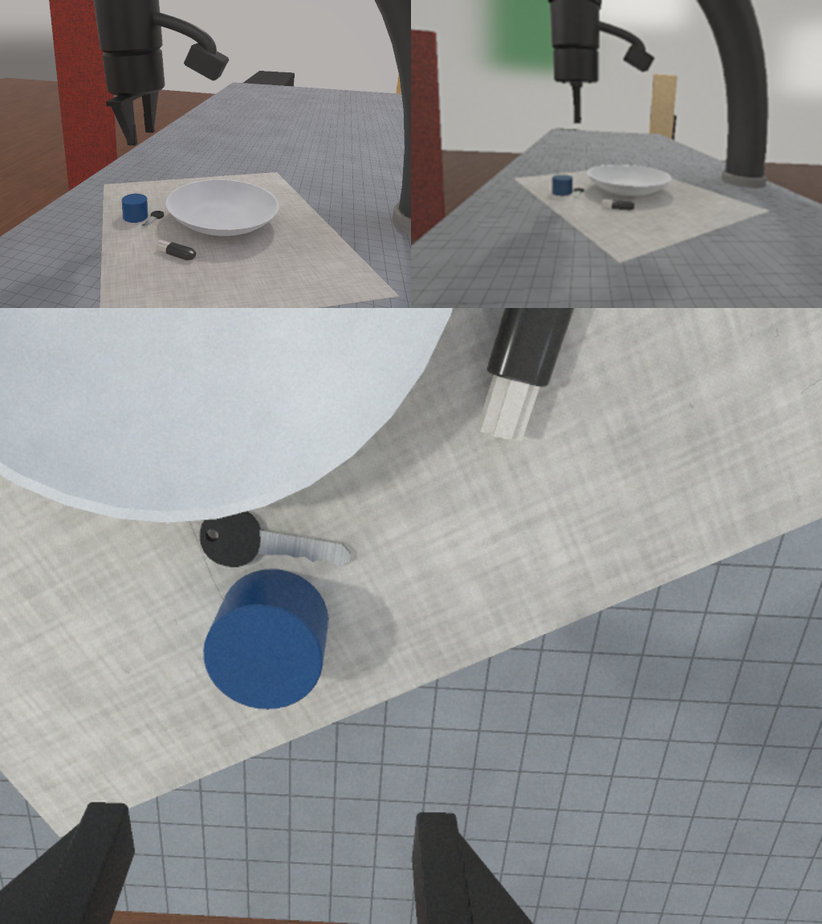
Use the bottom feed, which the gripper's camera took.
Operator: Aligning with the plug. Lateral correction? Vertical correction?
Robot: That's 5.5 cm right and 5.0 cm up.
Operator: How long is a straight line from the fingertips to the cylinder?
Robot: About 9.5 cm.
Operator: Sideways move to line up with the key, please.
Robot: About 1.7 cm left, I think.
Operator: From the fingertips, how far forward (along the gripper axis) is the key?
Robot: Around 11.8 cm forward.
